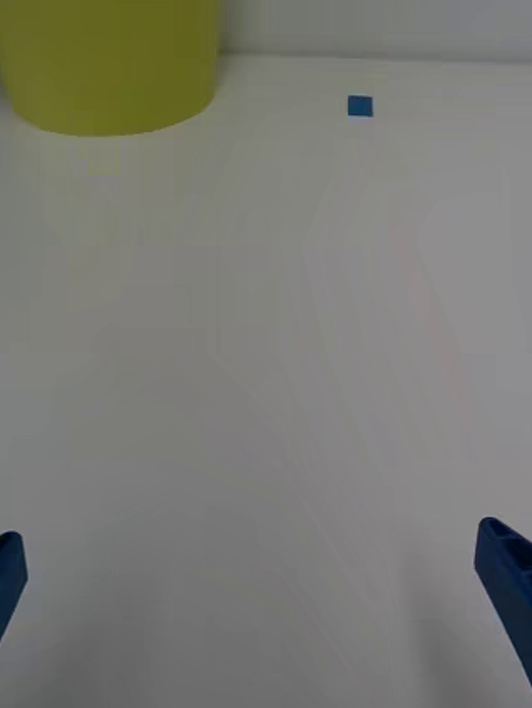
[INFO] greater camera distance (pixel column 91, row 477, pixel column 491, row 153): pixel column 491, row 153
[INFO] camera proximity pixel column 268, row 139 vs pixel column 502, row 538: pixel column 502, row 538
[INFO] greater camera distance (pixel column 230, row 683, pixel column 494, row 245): pixel column 494, row 245
